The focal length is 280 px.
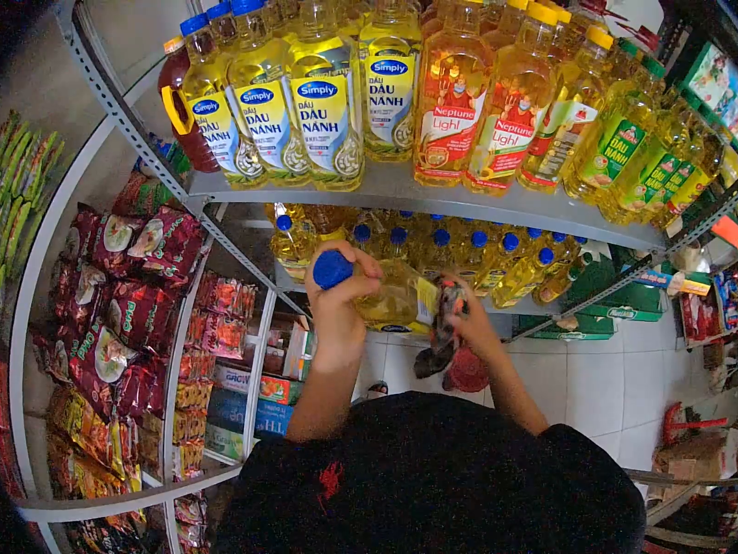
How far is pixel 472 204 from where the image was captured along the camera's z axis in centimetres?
39.7

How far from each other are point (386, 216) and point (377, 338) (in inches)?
32.43

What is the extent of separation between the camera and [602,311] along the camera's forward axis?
1.040 m

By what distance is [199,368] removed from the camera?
746mm

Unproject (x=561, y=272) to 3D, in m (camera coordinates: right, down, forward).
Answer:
(0.528, -0.015, 0.649)

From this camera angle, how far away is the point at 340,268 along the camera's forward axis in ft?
0.791

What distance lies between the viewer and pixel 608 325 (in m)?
1.074

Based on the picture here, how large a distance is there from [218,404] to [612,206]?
54.45 inches

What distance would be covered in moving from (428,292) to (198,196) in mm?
413

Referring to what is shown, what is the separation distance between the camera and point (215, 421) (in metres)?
0.954

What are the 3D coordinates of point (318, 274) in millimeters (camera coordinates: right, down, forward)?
(-44, -2, 246)

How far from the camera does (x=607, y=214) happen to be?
1.145 feet

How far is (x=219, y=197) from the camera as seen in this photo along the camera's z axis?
0.423m

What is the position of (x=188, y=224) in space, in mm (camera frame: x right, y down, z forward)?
(-352, -102, 464)

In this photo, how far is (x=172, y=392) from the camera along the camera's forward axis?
456 mm
